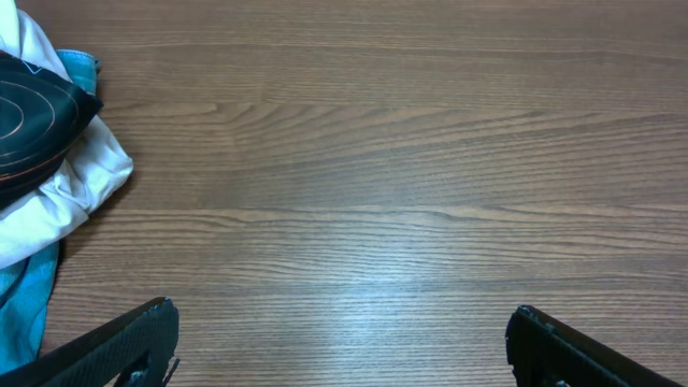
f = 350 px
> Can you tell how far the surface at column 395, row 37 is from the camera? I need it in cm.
43.9
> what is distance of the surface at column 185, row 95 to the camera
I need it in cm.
37.6
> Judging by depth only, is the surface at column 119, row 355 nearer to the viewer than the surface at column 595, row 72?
yes
